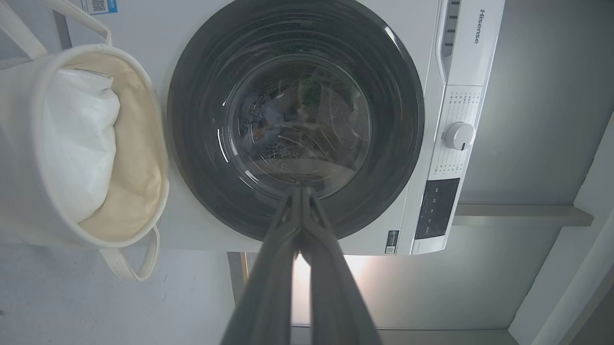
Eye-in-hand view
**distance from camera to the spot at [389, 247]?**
Somewhere near 50.6 centimeters.

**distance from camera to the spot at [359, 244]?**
Somewhere near 50.6 centimeters.

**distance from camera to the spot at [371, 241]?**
Somewhere near 50.1 centimeters.

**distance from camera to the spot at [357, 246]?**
Somewhere near 50.7 centimeters.

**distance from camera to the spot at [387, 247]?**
Somewhere near 50.5 centimeters.

